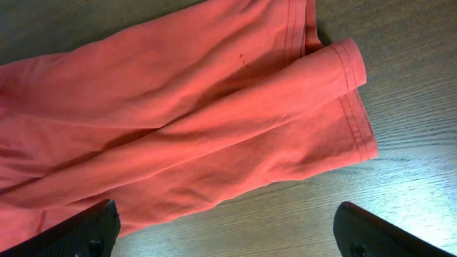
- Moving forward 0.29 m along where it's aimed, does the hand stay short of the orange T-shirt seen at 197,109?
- no
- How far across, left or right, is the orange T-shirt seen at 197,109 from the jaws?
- 0.033 m left.
